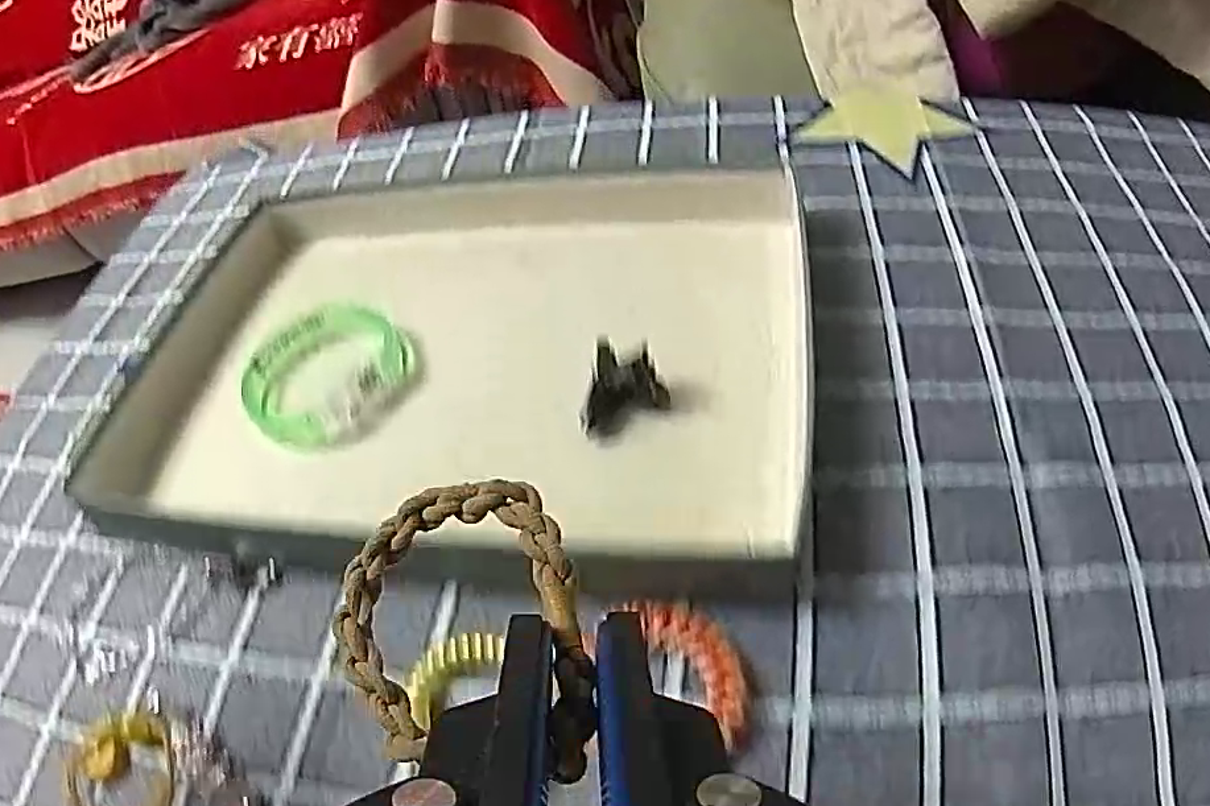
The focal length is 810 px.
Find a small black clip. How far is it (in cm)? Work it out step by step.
Position in the image: (620, 384)
Edge pixels: (590, 384), (672, 402)
Size in the image = sqrt((672 - 590)^2 + (402 - 384)^2) = 84 px
Actual size: about 3.3 cm
Depth = focal length * actual size / size in the image = 810 * 3.3 / 84 = 31.8 cm
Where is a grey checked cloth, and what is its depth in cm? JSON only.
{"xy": [1148, 604], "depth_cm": 21.7}
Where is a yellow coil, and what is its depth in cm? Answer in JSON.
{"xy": [466, 652], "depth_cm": 25.6}
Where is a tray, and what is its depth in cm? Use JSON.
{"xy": [503, 282], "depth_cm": 38.4}
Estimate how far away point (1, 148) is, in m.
1.22
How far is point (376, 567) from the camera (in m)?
0.15
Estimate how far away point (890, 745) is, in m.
0.21
